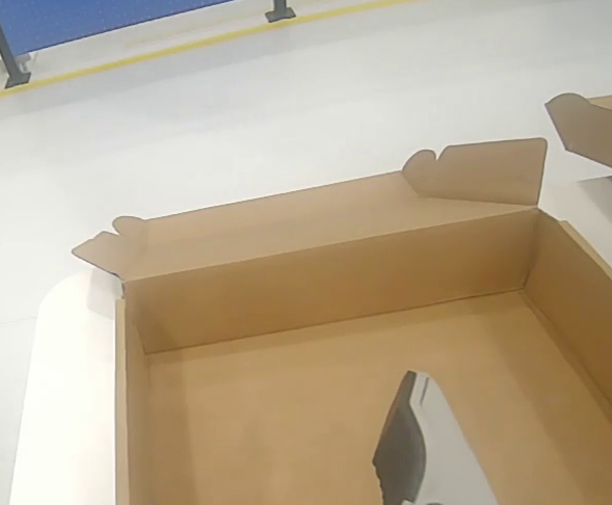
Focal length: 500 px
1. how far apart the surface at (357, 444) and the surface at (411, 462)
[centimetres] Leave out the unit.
24.7
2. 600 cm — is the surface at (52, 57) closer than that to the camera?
Yes.
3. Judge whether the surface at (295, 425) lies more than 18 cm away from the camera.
Yes.
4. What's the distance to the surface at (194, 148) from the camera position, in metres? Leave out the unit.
2.119
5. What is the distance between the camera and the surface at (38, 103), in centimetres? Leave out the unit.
256.6
